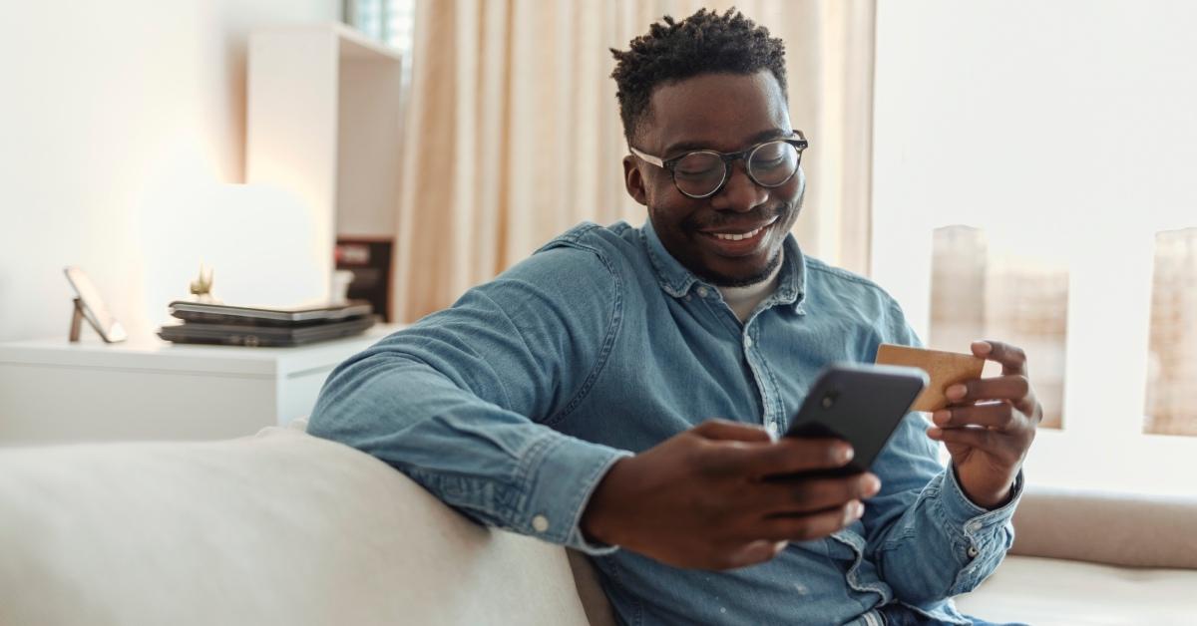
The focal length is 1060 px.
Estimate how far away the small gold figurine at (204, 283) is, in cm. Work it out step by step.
Opposite edges: (203, 264), (203, 302)
Physical size: about 8.0 cm
Size in pixels = 302 - 264 = 38 px
Depth = focal length * physical size / size in pixels = 1060 * 8.0 / 38 = 223.2 cm
